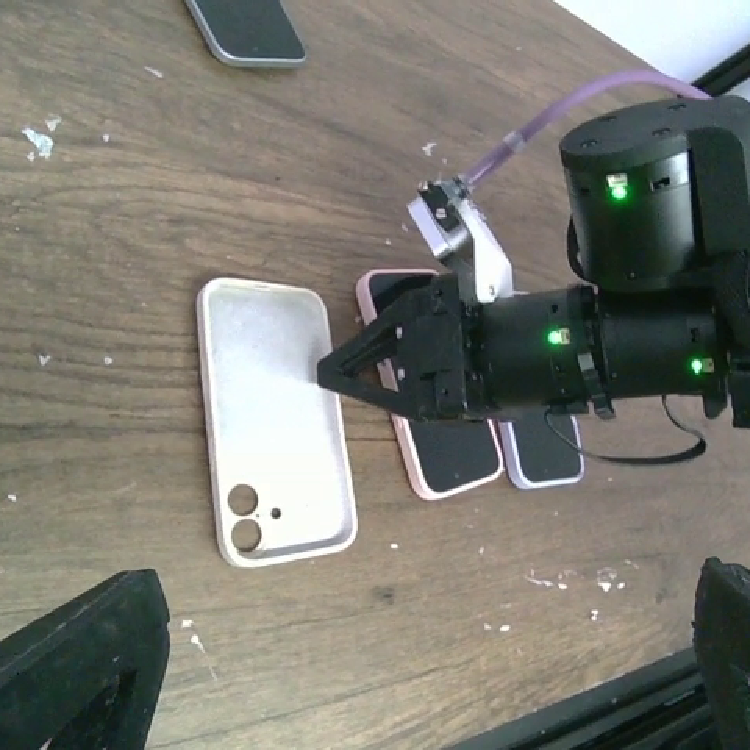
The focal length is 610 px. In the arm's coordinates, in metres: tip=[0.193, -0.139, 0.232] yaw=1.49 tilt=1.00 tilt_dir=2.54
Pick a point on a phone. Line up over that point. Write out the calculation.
Phone: pixel (249, 32)
Going straight down, the gripper lands at: (113, 621)
Offset right in the picture ≈ 0.017 m
Offset up in the picture ≈ 0.355 m
Picture right, in the arm's axes = (cos(yaw), sin(yaw)) = (cos(1.49), sin(1.49)) = (0.081, 0.997)
Picture up, in the arm's axes = (-sin(yaw), cos(yaw)) = (-0.997, 0.081)
Move = offset right * picture right + offset up * picture up = 0.017 * (0.081, 0.997) + 0.355 * (-0.997, 0.081) = (-0.353, 0.046) m
Target = tip + move = (0.193, -0.139) + (-0.353, 0.046) = (-0.160, -0.093) m
Distance to move = sqrt((-0.353)^2 + 0.046^2) = 0.356 m
Lined up before moving (within 0.02 m)? 0.356 >= 0.02, so no
